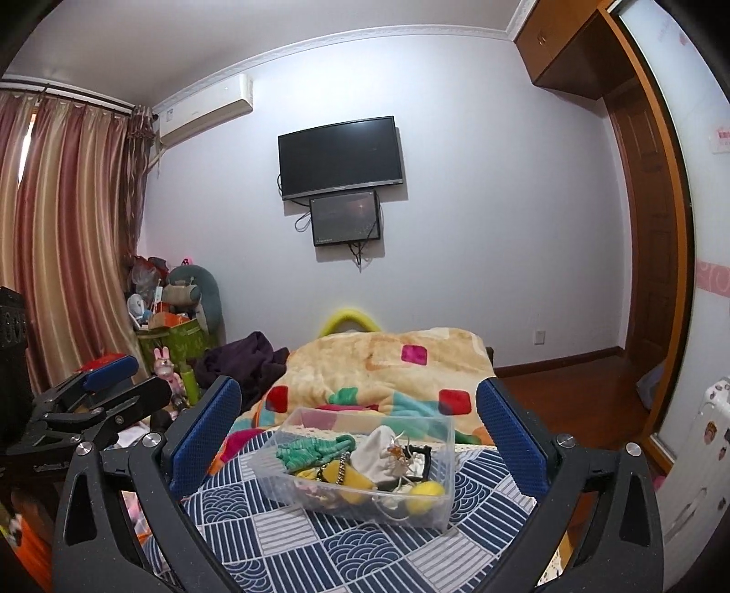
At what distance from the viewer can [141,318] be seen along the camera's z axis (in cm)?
149.5

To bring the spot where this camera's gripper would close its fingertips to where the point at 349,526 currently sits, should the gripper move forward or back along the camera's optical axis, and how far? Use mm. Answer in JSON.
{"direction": "forward", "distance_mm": 140}

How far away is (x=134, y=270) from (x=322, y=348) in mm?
1754

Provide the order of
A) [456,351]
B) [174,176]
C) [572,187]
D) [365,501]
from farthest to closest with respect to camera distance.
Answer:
1. [174,176]
2. [572,187]
3. [456,351]
4. [365,501]

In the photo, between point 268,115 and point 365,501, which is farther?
point 268,115

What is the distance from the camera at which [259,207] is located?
168.0 centimetres

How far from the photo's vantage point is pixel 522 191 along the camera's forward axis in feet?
4.70

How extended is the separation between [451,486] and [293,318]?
64.85 inches

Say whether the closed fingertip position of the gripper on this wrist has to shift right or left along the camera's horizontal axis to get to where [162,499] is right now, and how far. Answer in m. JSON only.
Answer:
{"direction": "left", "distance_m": 0.051}

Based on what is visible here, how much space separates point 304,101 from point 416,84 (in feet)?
2.43

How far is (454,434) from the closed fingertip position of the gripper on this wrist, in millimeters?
275

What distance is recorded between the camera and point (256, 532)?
0.25 meters

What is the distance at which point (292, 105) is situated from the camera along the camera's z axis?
1511mm

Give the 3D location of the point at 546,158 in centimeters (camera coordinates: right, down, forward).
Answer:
(123.9, -94.7, 134.8)

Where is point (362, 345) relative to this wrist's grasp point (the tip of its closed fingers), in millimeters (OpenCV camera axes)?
(19, 107, 829)

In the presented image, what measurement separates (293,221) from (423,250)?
0.81 m

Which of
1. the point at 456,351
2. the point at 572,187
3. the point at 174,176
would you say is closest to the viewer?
the point at 456,351

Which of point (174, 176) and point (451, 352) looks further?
point (174, 176)

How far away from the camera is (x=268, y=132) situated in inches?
61.79

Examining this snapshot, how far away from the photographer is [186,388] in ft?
3.37

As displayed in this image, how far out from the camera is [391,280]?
1668mm

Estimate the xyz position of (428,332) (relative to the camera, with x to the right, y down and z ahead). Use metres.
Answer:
(0.262, 0.107, 1.006)

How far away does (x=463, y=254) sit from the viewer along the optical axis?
5.159 feet

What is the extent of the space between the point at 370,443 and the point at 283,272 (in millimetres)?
1538

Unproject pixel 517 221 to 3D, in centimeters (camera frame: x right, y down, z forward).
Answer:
(98.2, -50.5, 147.7)

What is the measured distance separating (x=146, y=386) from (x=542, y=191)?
6.487ft

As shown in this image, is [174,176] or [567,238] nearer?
[567,238]
